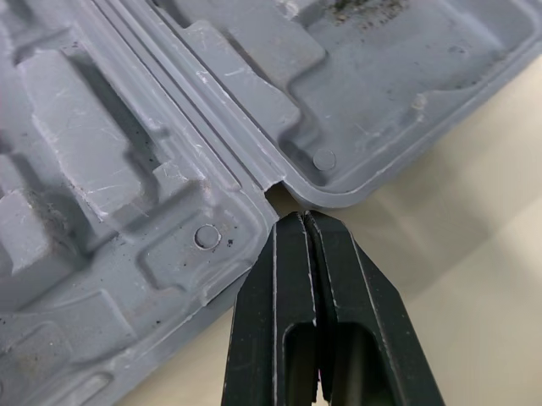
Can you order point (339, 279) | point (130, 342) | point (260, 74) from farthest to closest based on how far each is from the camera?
point (260, 74) > point (130, 342) > point (339, 279)

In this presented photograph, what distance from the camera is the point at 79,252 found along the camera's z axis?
3.91 inches

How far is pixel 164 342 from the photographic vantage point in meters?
0.088

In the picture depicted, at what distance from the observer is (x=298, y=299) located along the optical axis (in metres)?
0.061

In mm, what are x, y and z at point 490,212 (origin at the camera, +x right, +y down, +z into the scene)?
(78, 3, 118)

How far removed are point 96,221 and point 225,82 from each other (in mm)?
59

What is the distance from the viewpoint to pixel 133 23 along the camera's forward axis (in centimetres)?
11.3

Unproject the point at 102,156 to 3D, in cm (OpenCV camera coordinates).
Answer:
(-5.1, -1.4, 10.0)

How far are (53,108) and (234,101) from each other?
0.059 metres

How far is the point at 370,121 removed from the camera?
0.109 meters

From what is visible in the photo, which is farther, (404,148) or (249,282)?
(404,148)

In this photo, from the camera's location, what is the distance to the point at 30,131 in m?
0.112

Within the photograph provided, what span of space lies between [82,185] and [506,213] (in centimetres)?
14.1

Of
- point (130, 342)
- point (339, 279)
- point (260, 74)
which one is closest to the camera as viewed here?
point (339, 279)

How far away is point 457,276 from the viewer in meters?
0.111

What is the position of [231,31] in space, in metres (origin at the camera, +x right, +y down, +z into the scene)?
(-0.014, -0.061, 0.118)

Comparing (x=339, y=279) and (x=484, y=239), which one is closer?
(x=339, y=279)

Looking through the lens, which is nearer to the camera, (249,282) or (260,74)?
(249,282)

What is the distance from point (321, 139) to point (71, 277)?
3.43 inches

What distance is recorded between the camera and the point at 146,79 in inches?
4.21

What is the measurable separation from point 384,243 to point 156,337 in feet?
0.245

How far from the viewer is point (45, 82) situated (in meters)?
0.110

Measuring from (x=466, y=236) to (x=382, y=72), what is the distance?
0.064 meters
